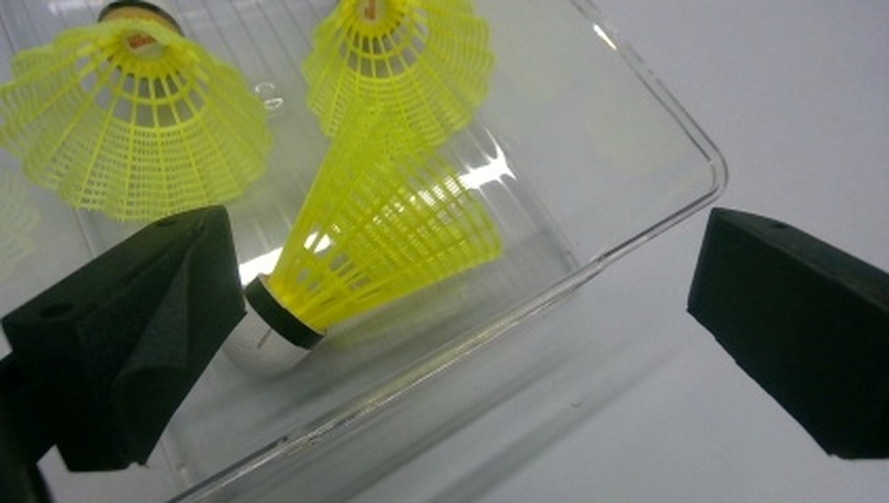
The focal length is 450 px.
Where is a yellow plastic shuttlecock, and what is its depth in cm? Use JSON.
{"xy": [393, 227], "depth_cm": 12.7}
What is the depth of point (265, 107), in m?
0.181
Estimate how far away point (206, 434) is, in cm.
13.8
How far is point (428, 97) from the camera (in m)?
0.186
